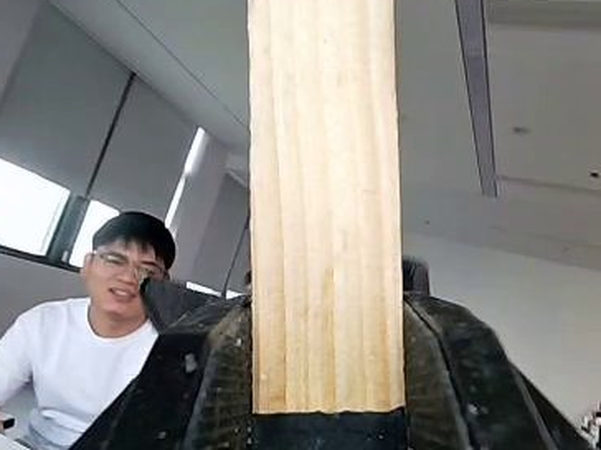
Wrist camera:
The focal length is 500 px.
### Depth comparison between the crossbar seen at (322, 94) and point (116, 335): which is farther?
Point (116, 335), I'd say.

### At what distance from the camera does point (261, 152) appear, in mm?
Maybe 96 millimetres.

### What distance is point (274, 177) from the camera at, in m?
Approximately 0.095 metres.

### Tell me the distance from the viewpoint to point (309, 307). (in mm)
It's about 91 millimetres away.

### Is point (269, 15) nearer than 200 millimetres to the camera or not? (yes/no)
Yes.

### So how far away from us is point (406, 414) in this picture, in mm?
About 85 millimetres from the camera.

